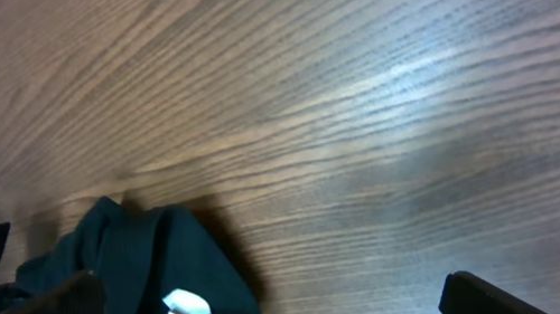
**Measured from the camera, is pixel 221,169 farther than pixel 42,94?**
no

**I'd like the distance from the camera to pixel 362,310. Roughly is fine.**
approximately 246 mm

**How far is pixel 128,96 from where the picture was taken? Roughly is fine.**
approximately 300 mm

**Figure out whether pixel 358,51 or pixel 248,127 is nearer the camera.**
pixel 358,51

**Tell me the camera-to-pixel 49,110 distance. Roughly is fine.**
approximately 338 mm

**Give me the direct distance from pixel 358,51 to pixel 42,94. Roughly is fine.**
approximately 298 mm

